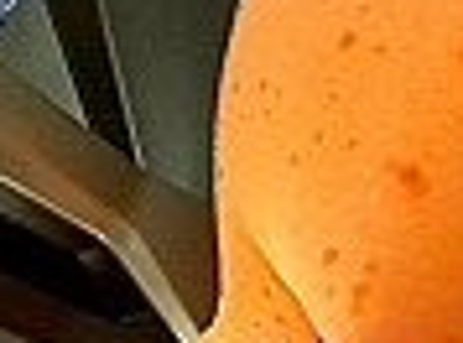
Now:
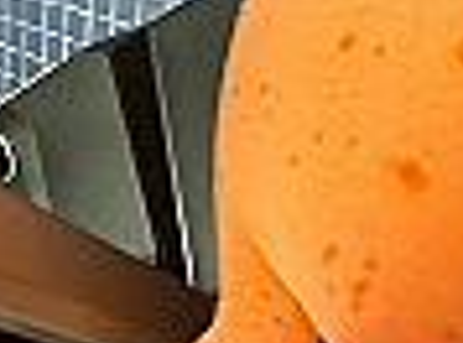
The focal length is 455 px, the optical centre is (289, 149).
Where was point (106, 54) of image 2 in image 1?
[44, 1]
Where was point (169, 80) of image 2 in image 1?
[116, 24]
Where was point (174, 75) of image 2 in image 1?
[120, 17]
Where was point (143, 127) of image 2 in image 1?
[92, 77]
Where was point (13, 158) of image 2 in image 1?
out of view
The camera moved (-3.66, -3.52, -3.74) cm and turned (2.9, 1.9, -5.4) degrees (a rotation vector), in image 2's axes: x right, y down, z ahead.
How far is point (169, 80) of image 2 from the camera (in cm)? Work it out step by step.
In image 1: (116, 24)
Lens distortion: small
Without the rotation = (116, 24) rotated by (-2.9, -1.9, 5.4) degrees = (113, 31)
Shift in x = 113 - 169 = -56 px
Pixels from centre = 113 - 289 = -176 px
Depth = (focal length * move right - pixels from centre * move ahead) / shift = (455 * (-3.66) - (-176) * (-3.74)) / (-56) = (-1665.3 - 658.24) / (-56) = -2323.54 / (-56) = 41.5 cm
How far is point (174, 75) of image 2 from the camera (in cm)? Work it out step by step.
In image 1: (120, 17)
Lens distortion: small
Without the rotation = (120, 17) rotated by (-2.9, -1.9, 5.4) degrees = (117, 24)
Shift in x = 117 - 174 = -57 px
Pixels from centre = 117 - 289 = -172 px
Depth = (focal length * move right - pixels from centre * move ahead) / shift = (455 * (-3.66) - (-172) * (-3.74)) / (-57) = (-1665.3 - 643.28) / (-57) = -2308.58 / (-57) = 40.5 cm
